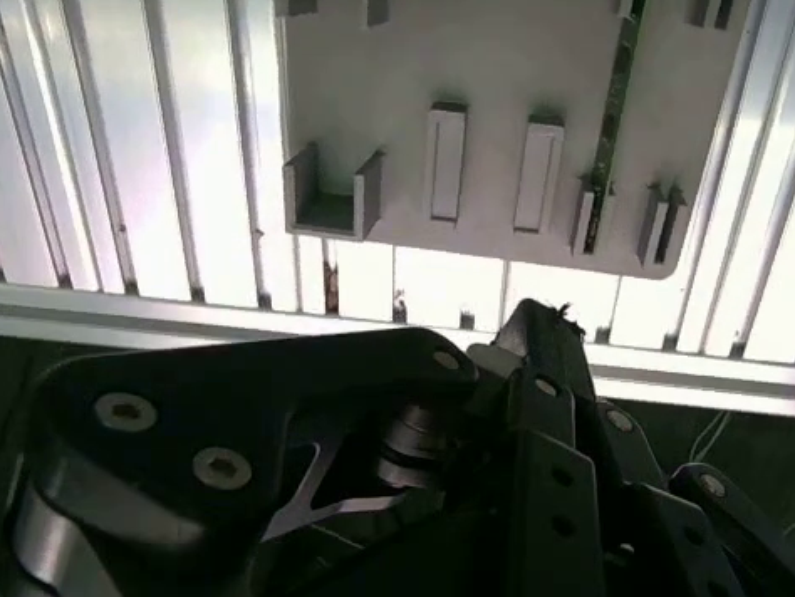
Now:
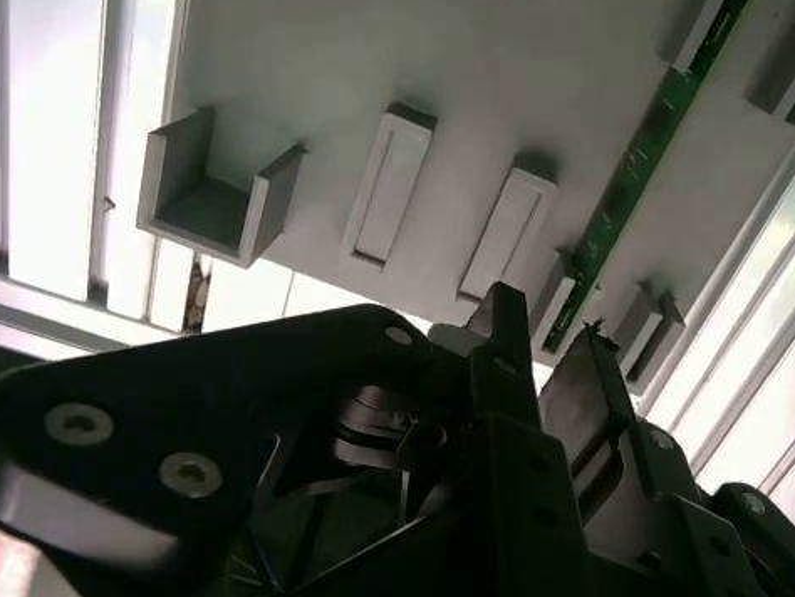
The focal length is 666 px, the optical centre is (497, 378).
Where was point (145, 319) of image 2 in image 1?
[298, 310]
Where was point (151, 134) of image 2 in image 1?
[284, 167]
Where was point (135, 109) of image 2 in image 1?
[265, 164]
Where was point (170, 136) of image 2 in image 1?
[294, 165]
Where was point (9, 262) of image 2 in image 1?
[204, 293]
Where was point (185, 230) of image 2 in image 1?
[318, 227]
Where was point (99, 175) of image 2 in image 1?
[251, 215]
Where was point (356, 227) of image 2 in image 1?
[429, 199]
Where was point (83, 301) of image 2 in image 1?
[255, 307]
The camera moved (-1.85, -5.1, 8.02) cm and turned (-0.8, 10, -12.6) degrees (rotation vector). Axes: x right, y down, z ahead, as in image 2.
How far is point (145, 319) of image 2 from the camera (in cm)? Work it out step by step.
Same point in image 1: (298, 310)
Lens distortion: small
With the camera's turn undone = (298, 310) rotated by (0.8, -10, 12.6) degrees = (186, 237)
Disparity in y = 237 − 319 = -82 px
Pixels from centre = 237 − 378 = -141 px
Depth = (focal length × move down − pixels from centre × move ahead) ÷ disparity = (666 × (-5.1) − (-141) × 8.02) ÷ (-82) = (-3396.6 − (-1130.82)) ÷ (-82) = -2265.78 ÷ (-82) = 27.6 cm
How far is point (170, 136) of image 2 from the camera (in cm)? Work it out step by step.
Same point in image 1: (294, 165)
Lens distortion: small
With the camera's turn undone = (294, 165) rotated by (0.8, -10, 12.6) degrees = (216, 85)
Disparity in y = 85 − 136 = -51 px
Pixels from centre = 85 − 378 = -293 px
Depth = (focal length × move down − pixels from centre × move ahead) ÷ disparity = (666 × (-5.1) − (-293) × 8.02) ÷ (-51) = (-3396.6 − (-2349.86)) ÷ (-51) = -1046.74 ÷ (-51) = 20.5 cm
